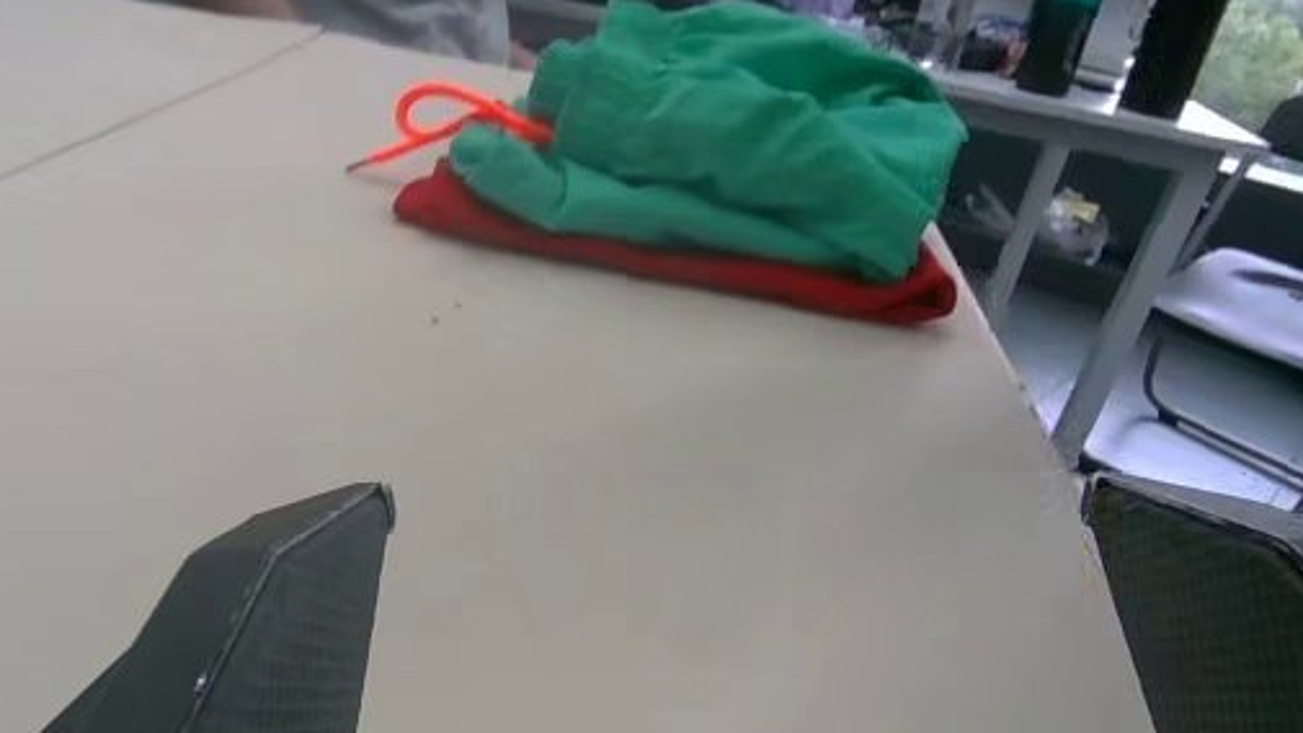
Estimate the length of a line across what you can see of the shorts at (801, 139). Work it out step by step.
Actual size ≈ 18.2 cm
Edges: (523, 97), (954, 163)
Size in the image = √((954 − 523)² + (163 − 97)²) = 436 px
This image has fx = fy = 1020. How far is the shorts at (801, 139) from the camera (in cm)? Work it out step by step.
Distance = focal length × actual size ÷ size in the image = 1020 × 18.2 ÷ 436 = 42.6 cm
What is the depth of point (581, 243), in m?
0.401
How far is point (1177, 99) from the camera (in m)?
1.116
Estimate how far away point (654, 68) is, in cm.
41.5
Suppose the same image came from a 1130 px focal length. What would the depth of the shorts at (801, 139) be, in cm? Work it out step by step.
Distance = focal length × actual size ÷ size in the image = 1130 × 18.2 ÷ 436 = 47.2 cm
